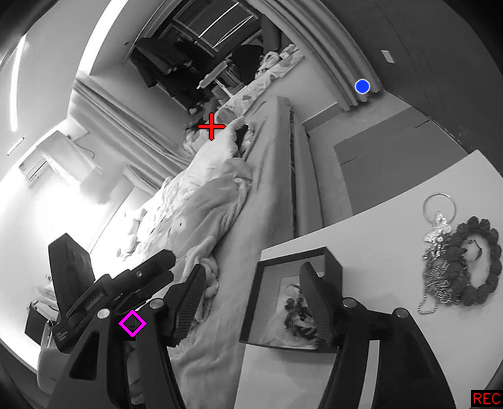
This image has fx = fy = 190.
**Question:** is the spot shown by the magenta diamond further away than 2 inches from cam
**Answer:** Yes

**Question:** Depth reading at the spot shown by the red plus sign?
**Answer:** About 68.1 inches

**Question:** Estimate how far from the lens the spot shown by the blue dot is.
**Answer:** About 42.2 inches

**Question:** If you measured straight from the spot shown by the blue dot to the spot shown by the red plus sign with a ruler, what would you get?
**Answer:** About 56.3 inches

